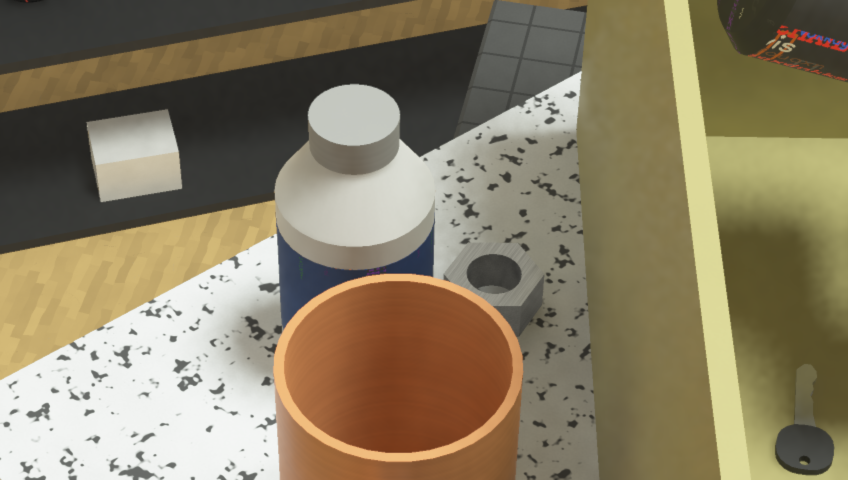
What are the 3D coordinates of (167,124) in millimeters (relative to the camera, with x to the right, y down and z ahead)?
(-246, -111, 1961)

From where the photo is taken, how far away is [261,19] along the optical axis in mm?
1815

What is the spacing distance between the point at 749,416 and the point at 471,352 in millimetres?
138

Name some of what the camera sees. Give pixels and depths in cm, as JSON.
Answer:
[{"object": "nut", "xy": [504, 274], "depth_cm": 76.4}]

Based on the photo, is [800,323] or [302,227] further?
[800,323]

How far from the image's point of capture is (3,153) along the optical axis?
2.000m

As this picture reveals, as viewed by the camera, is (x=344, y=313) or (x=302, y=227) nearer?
(x=344, y=313)

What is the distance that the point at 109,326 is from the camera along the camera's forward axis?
75.3 cm

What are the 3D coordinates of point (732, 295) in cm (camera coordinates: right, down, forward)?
(11.5, 2.1, 76.4)

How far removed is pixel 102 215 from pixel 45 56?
217 millimetres

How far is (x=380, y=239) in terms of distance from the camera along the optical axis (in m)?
0.676

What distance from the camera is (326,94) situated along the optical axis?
67.7 cm

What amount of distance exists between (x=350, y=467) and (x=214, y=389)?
0.163 meters

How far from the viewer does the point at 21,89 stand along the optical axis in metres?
2.084

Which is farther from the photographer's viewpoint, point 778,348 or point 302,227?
point 778,348

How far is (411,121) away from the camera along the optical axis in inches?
80.37

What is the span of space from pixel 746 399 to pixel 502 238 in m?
0.118

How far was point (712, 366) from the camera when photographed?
0.450 metres
